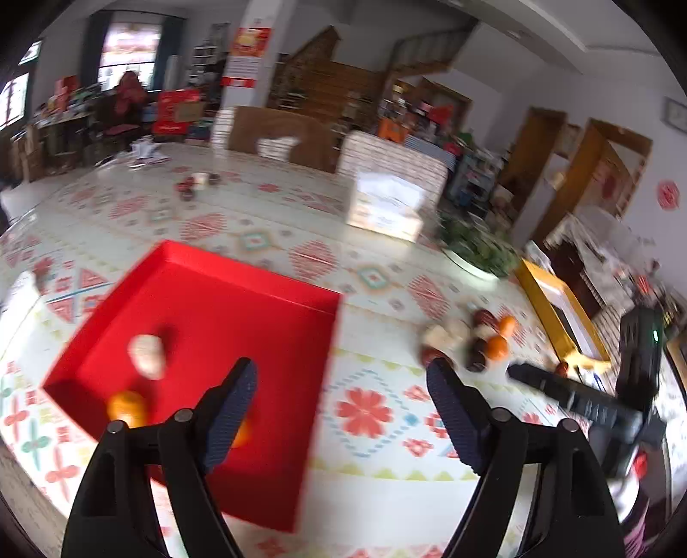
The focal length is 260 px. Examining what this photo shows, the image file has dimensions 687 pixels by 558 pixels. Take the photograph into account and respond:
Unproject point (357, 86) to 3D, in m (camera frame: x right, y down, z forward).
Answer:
(0.214, -3.060, 3.120)

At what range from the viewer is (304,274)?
34.8 cm

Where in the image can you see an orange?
(127, 408)

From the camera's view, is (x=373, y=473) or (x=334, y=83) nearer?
(x=373, y=473)

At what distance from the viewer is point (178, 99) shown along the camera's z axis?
1690 millimetres

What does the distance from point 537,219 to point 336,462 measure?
10.541 ft

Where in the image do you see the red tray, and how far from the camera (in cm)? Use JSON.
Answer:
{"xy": [223, 301], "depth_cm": 27.0}

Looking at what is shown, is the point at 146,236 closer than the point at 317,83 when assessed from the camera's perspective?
Yes

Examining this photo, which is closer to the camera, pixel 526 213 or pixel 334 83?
pixel 526 213

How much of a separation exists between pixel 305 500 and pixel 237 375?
14.1cm

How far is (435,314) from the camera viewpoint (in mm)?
364

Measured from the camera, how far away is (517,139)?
2769mm

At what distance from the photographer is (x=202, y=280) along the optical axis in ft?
0.92

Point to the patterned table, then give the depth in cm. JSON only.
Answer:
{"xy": [369, 464], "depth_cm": 18.9}

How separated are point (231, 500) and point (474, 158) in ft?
13.96

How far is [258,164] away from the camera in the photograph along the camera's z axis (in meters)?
0.63

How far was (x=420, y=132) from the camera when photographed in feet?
8.31

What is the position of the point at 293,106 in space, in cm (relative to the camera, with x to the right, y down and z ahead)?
(-68.3, -253.6, 297.4)

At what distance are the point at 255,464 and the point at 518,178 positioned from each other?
411.8 cm

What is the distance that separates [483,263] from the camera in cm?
48.3
